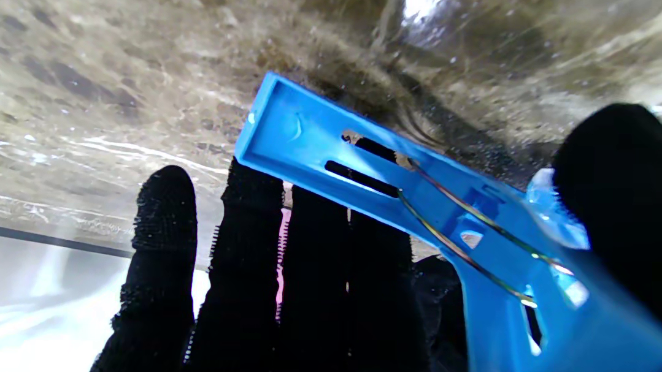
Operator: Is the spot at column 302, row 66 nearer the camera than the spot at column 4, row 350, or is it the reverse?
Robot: The spot at column 302, row 66
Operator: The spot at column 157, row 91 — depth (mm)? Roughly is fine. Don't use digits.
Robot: One hundred twenty-six millimetres
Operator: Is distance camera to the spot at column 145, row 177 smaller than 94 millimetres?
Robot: No
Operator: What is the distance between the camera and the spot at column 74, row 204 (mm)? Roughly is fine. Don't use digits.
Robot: Two hundred seventy-five millimetres
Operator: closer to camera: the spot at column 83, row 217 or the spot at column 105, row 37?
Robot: The spot at column 105, row 37
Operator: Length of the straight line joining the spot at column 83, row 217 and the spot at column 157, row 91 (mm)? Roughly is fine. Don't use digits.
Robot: Two hundred sixty-seven millimetres
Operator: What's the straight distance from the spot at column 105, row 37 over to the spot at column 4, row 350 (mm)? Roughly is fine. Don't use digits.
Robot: Five hundred eighty-five millimetres
